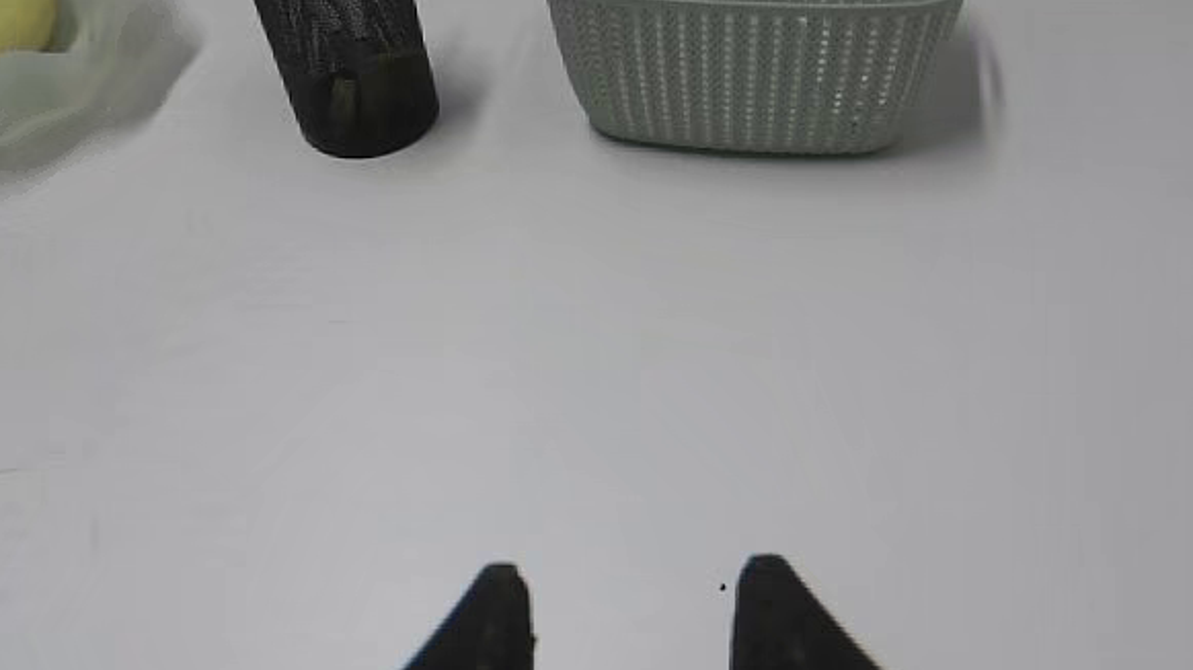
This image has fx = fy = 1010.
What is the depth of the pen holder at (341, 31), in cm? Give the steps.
Actual span ≈ 7.2 cm
Edge pixels: (279, 73), (421, 40)
Span in pixels = √((421 − 279)² + (73 − 40)²) = 146 px
Depth = focal length × actual span / span in pixels = 1010 × 7.2 / 146 = 49.8 cm
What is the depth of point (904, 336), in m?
0.44
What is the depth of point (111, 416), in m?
0.43
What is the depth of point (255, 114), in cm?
55.6
